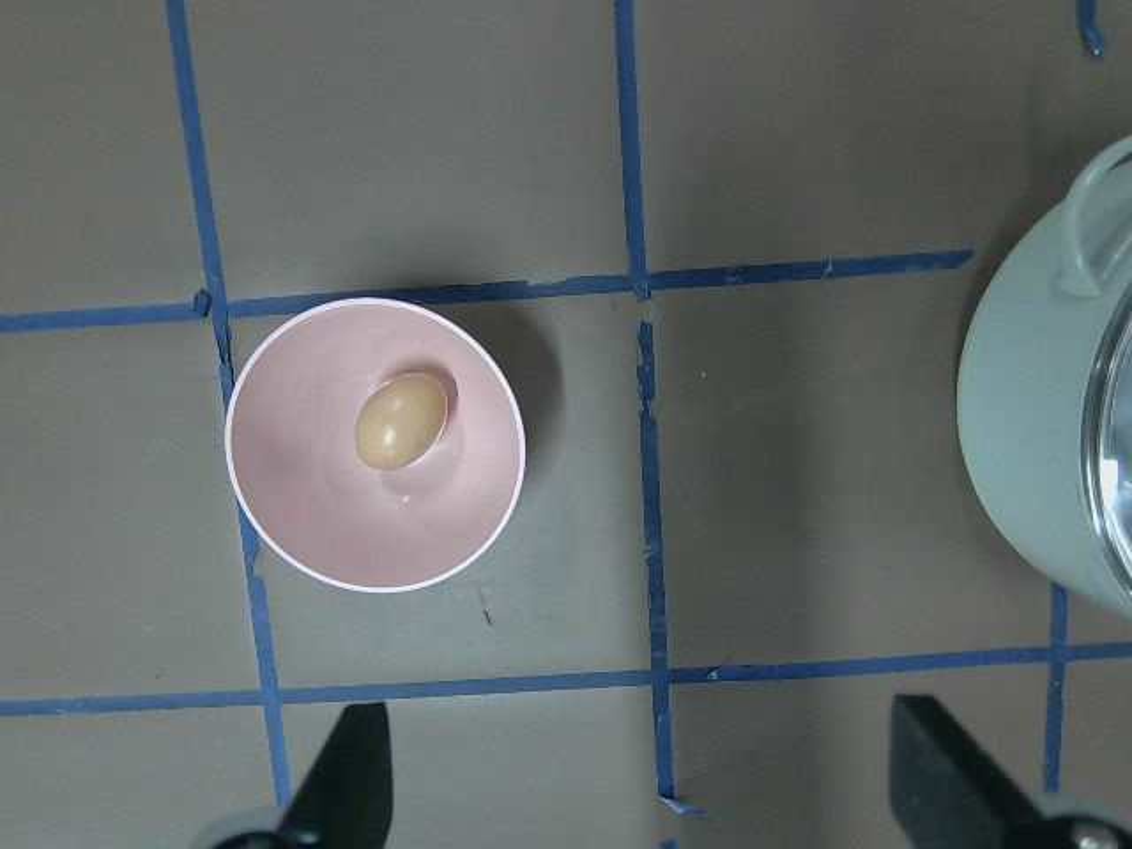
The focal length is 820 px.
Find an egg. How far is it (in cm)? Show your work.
Location: (402, 416)
Edges: (363, 460), (439, 384)
Size in the image = sqrt((439 - 363)**2 + (460 - 384)**2) = 107 px
Physical size ~ 5.7 cm
Depth = focal length * physical size / size in the image = 820 * 5.7 / 107 = 43.7 cm
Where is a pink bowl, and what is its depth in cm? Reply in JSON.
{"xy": [363, 529], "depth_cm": 45.2}
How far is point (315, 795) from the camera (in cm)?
11.5
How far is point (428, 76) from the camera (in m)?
0.438
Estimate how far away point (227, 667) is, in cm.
49.8
